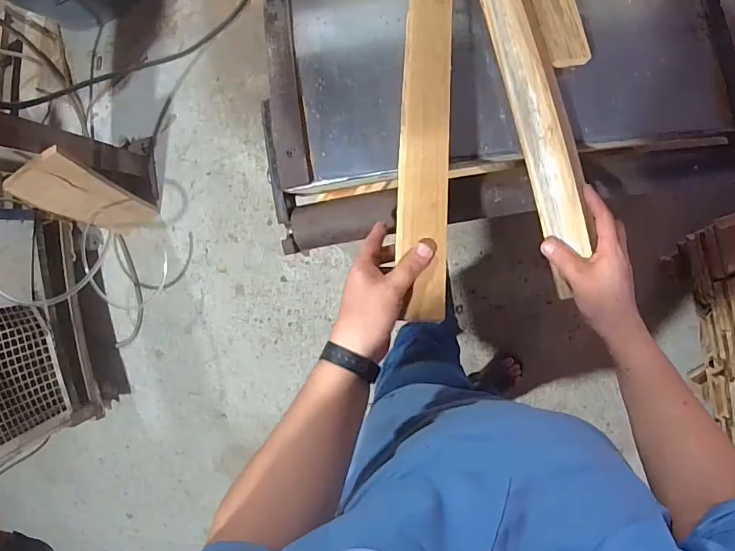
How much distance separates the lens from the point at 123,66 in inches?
56.78

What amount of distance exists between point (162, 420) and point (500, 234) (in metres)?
1.296

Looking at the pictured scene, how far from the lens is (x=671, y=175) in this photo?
1.818ft

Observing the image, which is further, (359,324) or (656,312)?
(656,312)

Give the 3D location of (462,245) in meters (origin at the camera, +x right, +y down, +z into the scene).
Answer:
(0.273, -0.086, 1.373)

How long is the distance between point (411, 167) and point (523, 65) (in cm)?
17.8

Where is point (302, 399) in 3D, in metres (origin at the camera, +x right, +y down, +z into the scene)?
(-0.061, 0.110, 0.421)

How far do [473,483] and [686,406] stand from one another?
0.240 metres

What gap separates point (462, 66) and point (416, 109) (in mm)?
137

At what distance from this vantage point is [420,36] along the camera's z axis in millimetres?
488

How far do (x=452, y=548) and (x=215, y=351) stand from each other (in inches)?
53.41

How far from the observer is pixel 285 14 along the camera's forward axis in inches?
21.96

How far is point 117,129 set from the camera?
146.7 centimetres

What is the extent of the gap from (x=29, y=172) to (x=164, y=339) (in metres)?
0.759

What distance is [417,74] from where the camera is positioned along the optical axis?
48.6 centimetres

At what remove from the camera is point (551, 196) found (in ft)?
1.601

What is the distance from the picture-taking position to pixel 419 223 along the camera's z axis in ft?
1.568

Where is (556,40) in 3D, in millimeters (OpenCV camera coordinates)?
(220, -288, 502)

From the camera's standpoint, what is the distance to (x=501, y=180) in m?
0.585
